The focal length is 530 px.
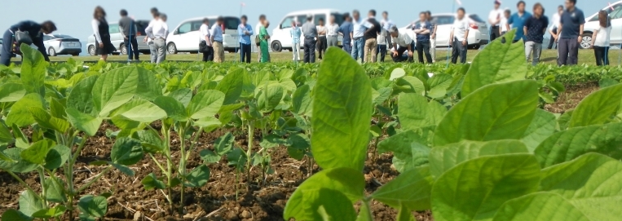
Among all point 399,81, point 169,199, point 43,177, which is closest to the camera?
point 43,177

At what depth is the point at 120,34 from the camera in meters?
26.0

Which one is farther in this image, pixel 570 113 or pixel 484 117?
pixel 570 113

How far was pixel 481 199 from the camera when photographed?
49 centimetres

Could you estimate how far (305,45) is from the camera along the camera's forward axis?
15.0 m

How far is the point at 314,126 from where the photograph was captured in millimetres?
550

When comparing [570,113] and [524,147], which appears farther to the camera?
[570,113]

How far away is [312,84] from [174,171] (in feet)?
2.26

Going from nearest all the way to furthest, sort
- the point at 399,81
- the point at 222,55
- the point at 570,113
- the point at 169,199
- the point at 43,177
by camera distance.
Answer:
1. the point at 570,113
2. the point at 43,177
3. the point at 169,199
4. the point at 399,81
5. the point at 222,55

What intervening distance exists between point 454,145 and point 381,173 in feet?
6.12

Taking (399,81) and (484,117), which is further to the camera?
(399,81)

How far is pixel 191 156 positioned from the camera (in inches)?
102

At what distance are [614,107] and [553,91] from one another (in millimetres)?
4307

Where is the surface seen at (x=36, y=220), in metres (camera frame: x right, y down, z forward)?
(-0.84, 0.34, 1.63)

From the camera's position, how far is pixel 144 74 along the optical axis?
1.28 metres

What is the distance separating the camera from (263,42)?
15722 millimetres

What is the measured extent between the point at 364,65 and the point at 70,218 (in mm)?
7039

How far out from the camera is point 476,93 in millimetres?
513

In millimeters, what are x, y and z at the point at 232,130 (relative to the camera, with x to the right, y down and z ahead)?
(-494, 123, 3340)

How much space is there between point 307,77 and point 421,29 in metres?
11.9

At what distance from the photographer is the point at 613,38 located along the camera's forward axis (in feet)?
55.8

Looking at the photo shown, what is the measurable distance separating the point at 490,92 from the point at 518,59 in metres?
0.18

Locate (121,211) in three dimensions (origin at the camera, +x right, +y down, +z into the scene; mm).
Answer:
(-620, 330, 1736)
